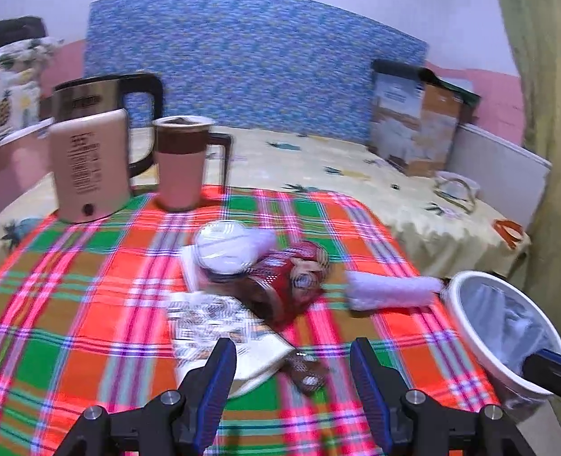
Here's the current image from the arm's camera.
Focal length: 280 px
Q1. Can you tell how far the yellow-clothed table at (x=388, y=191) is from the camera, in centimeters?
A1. It's roughly 85.2cm from the lens.

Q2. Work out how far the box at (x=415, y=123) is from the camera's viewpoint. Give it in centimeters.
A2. About 107.7cm from the camera.

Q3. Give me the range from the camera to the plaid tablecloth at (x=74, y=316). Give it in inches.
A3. Depth: 7.5in.

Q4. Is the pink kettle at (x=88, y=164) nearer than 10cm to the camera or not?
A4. no

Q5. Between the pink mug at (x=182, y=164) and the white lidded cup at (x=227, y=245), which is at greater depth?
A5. I think the pink mug.

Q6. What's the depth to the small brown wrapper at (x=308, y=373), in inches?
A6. 6.8in, roughly.

